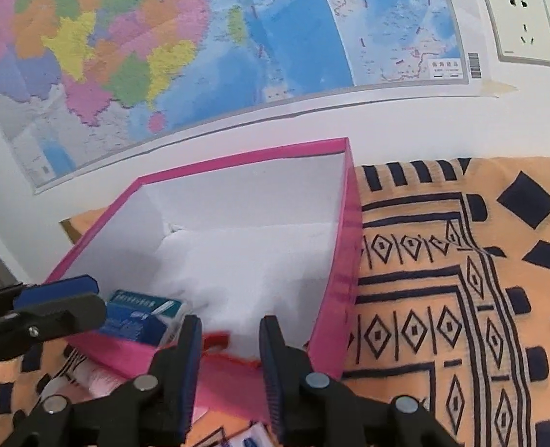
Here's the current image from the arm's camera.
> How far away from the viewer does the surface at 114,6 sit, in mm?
285 mm.
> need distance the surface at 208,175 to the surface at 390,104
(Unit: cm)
23.0 cm.
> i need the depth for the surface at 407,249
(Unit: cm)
28.9 cm.
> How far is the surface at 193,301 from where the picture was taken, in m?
0.315 m.
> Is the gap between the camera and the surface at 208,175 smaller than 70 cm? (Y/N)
Y.
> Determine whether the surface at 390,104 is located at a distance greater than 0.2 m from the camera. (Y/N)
Y.
